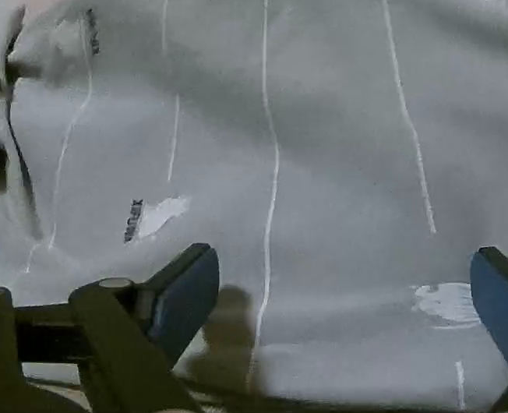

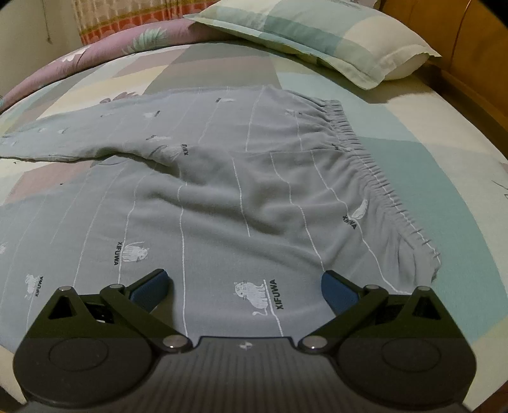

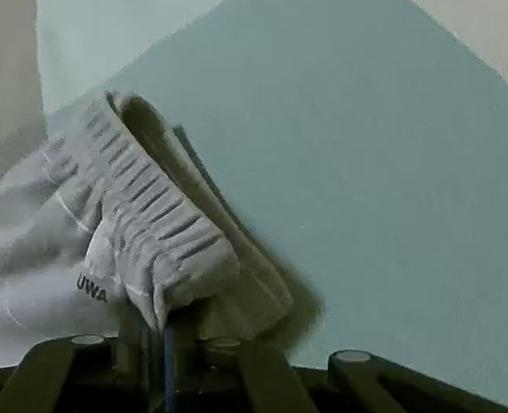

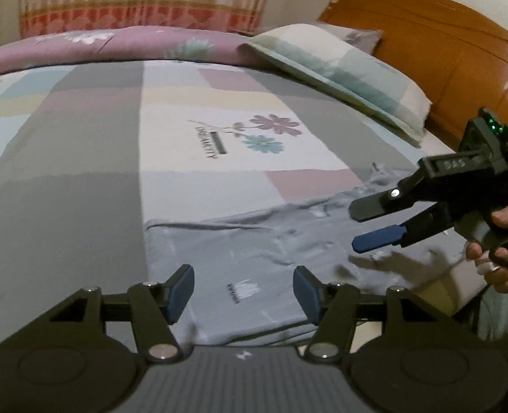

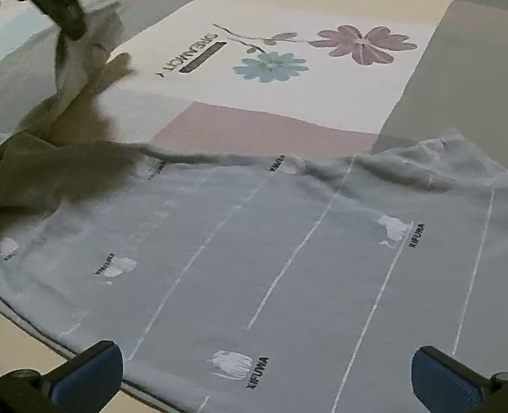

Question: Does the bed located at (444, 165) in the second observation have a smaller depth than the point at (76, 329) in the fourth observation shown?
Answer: no

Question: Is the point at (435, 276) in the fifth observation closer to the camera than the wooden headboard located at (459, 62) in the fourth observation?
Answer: yes

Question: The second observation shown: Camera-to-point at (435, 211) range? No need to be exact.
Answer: 0.17 m

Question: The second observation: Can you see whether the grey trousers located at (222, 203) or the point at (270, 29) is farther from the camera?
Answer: the point at (270, 29)

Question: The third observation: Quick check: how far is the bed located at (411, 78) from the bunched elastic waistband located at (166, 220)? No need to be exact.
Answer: 0.10 m

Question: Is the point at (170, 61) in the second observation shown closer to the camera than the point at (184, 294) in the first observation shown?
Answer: no

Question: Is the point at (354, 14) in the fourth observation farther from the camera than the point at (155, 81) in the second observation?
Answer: yes

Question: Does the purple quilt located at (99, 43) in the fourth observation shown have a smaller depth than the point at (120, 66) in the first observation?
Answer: no

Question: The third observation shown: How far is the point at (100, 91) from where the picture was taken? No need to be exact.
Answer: 0.29 m

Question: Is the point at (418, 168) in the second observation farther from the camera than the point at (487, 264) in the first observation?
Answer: yes

